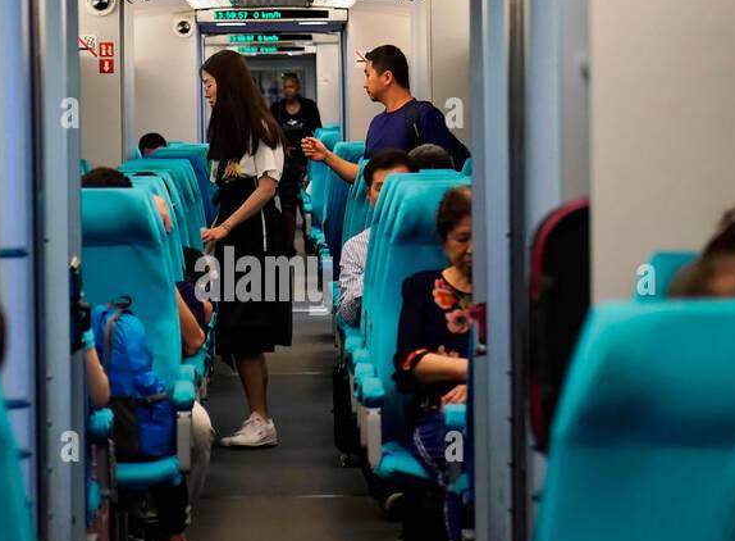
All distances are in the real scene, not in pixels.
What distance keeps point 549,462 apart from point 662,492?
194 mm

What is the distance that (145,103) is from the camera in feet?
54.9

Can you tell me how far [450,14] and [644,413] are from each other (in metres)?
11.8

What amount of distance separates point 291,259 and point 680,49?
8.08 metres

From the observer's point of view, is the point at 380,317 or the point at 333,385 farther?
the point at 333,385

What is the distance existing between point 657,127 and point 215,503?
458cm

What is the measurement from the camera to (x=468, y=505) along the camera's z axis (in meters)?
5.99

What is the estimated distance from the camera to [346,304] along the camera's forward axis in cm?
870

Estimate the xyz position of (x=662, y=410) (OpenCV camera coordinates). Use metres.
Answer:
(0.42, 0.20, 2.69)

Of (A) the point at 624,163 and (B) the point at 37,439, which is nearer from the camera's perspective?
(A) the point at 624,163

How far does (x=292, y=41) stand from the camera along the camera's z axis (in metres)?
24.2

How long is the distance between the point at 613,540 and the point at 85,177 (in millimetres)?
5956

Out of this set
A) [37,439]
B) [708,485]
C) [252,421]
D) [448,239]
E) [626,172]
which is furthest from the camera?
[252,421]

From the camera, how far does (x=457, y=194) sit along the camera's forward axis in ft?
21.0

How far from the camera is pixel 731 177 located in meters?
4.47

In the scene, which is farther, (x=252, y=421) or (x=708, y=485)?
(x=252, y=421)

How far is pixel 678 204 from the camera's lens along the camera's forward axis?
14.6ft

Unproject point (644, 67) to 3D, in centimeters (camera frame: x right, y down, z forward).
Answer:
(64, -47, 446)

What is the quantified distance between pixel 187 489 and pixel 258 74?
26835mm

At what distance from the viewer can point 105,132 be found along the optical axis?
12.9 m

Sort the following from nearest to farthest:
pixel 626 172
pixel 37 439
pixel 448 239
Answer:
pixel 626 172 → pixel 37 439 → pixel 448 239

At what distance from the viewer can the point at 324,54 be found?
2182 cm

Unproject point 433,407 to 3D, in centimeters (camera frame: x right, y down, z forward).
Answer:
(23, 48, 661)
